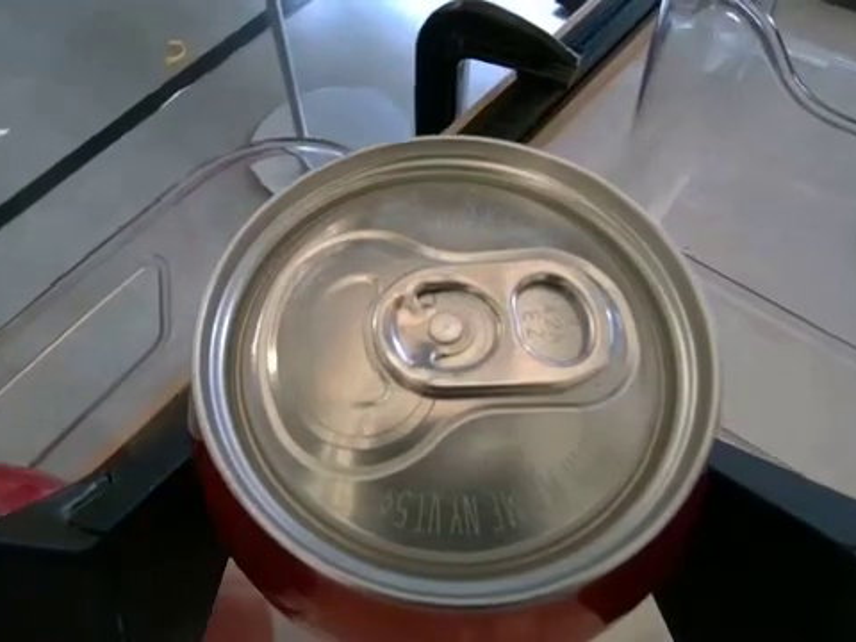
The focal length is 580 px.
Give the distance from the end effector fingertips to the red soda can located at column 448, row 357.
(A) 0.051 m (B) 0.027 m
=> A
